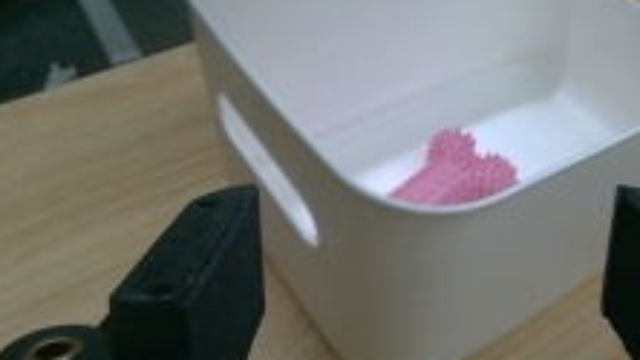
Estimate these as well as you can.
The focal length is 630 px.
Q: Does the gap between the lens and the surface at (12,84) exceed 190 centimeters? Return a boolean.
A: false
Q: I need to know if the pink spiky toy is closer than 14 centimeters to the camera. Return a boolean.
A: false
